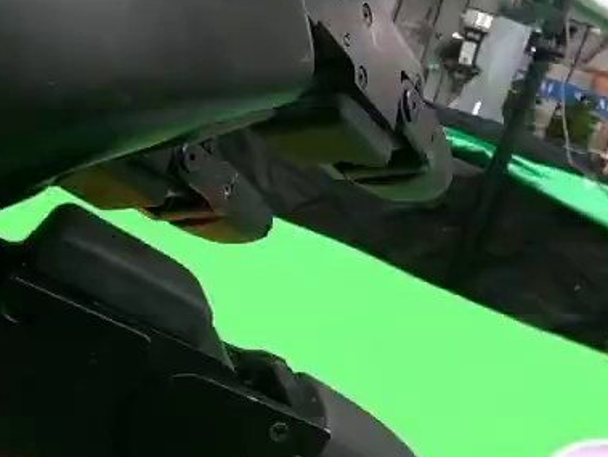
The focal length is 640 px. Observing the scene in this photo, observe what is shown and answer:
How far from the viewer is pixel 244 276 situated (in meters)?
0.476

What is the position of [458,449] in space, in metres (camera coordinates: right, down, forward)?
(0.079, 0.114, 0.316)

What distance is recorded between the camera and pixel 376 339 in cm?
42.8

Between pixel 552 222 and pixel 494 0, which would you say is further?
pixel 494 0

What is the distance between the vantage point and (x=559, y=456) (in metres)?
0.275

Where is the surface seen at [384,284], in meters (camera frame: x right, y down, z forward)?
(0.070, 0.050, 0.549)

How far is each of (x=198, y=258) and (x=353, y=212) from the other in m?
0.513

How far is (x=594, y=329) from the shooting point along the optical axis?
871 millimetres

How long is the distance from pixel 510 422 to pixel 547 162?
0.816m

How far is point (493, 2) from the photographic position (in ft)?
5.095

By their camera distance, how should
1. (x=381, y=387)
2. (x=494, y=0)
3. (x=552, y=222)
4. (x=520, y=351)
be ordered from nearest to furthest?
1. (x=381, y=387)
2. (x=520, y=351)
3. (x=552, y=222)
4. (x=494, y=0)

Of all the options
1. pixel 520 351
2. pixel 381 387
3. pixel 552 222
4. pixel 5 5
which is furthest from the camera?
pixel 552 222

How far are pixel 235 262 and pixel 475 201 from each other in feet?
1.608

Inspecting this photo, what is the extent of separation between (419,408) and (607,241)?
0.621 metres

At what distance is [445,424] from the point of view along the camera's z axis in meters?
0.339

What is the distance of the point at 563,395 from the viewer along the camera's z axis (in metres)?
0.424

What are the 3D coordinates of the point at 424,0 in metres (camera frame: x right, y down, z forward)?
(0.736, -1.393, 3.914)

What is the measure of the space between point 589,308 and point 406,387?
605 millimetres

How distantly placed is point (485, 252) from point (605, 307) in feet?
0.599

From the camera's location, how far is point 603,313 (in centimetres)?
86.6

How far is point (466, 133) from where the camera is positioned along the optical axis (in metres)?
1.022

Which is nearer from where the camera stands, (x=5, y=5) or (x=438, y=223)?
(x=5, y=5)
